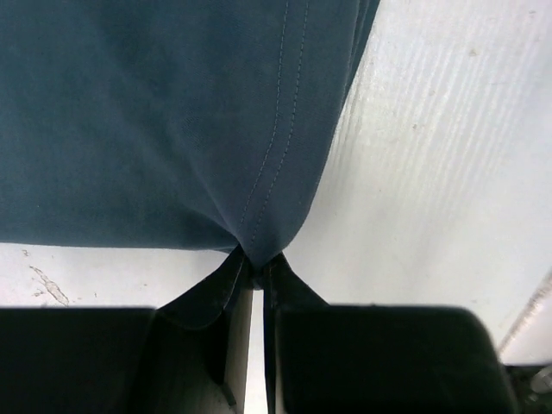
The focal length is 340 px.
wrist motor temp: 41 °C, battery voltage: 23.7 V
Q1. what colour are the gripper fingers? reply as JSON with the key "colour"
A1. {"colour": "black"}

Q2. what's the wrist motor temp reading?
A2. The wrist motor is at 41 °C.

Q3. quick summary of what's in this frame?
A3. A black two-finger gripper is pinching the edge of a dark blue-grey piece of fabric with stitched seams, over a whitish, slightly marked surface.

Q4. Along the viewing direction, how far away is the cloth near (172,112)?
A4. The range from the camera to the cloth near (172,112) is 12.6 cm.

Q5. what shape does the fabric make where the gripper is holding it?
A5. It narrows to a pinched point between the fingertips.

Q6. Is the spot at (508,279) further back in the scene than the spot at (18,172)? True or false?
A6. True

